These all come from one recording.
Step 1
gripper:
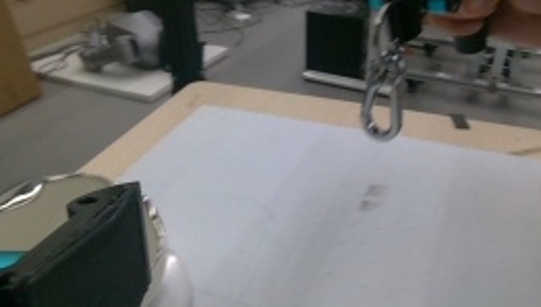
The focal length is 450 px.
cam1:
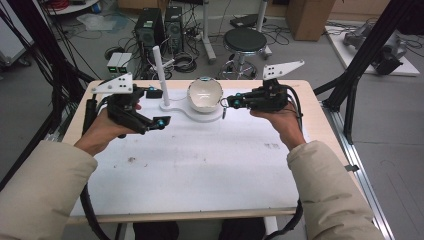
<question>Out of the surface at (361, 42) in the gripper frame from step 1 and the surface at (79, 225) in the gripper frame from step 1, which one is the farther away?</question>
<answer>The more distant is the surface at (361, 42) in the gripper frame from step 1.</answer>
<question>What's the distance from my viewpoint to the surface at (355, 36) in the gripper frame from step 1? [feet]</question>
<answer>Estimated at 6.9 feet.</answer>
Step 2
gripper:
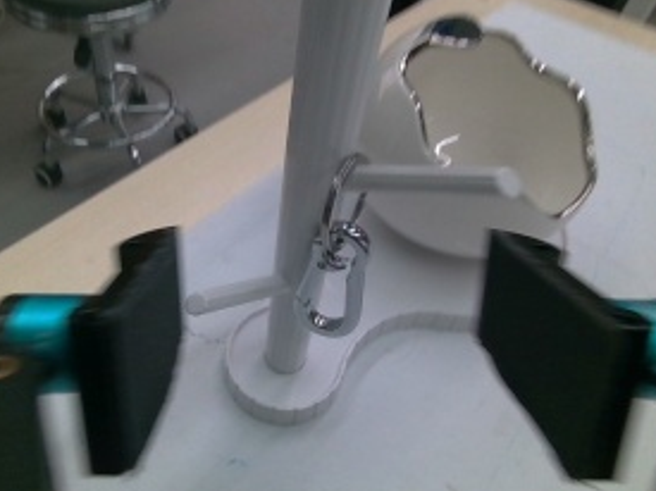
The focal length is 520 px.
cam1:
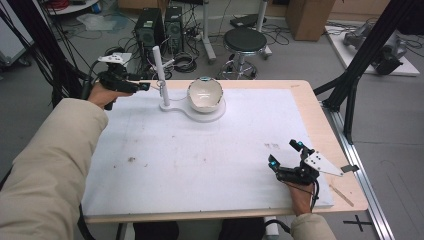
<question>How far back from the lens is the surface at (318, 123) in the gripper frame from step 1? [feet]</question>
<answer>2.1 feet.</answer>
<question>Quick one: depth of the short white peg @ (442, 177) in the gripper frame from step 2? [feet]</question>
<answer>About 0.4 feet from the camera.</answer>
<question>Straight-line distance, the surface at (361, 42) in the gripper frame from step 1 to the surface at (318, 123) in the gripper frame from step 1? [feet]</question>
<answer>Straight line: 5.1 feet.</answer>
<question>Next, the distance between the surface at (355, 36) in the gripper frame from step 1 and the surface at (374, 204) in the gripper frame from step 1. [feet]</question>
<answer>Around 5.7 feet, point to point.</answer>
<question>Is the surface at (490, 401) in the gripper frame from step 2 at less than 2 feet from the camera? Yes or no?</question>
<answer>yes</answer>
